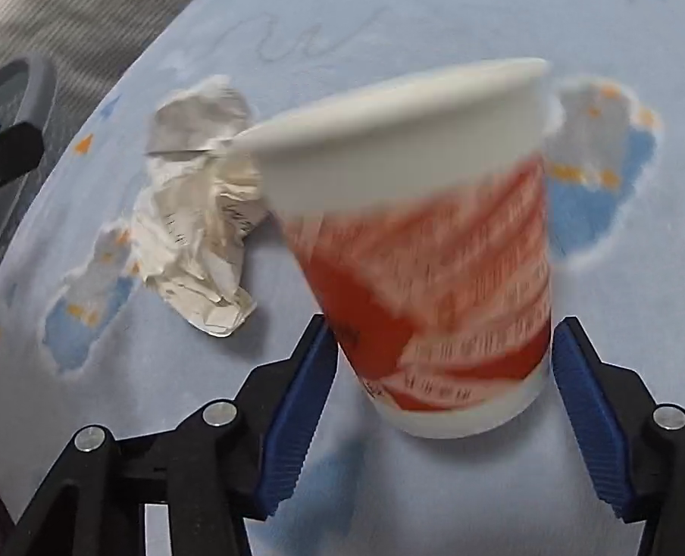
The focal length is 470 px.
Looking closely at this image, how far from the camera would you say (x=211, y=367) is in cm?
17.5

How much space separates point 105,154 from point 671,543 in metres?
0.291

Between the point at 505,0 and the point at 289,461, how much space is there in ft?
0.721

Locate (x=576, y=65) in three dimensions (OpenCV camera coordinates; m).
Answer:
(0.098, -0.090, 0.165)

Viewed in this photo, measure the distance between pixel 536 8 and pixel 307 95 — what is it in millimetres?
119

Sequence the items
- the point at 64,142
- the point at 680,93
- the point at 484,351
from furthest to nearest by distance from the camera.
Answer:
1. the point at 64,142
2. the point at 680,93
3. the point at 484,351

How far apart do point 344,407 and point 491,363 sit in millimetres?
67

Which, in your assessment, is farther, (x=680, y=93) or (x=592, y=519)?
(x=680, y=93)

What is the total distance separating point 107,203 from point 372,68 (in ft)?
0.512

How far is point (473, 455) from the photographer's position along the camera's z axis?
0.442 feet

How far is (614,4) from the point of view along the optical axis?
0.554ft

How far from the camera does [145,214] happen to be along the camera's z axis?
0.172 m

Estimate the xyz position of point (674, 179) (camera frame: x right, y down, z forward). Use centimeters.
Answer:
(12.1, -3.3, 13.7)

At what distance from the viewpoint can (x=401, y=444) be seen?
143mm

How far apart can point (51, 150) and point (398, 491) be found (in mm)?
325

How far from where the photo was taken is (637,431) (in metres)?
0.067

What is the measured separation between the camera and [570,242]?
145 mm

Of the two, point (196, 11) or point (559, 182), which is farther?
point (196, 11)

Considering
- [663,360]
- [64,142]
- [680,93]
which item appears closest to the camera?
[663,360]

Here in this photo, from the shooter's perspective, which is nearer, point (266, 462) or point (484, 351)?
point (266, 462)

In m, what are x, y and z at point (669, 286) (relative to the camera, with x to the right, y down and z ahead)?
(0.107, 0.006, 0.127)

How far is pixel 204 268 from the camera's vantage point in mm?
161

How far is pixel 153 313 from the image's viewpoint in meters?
0.193
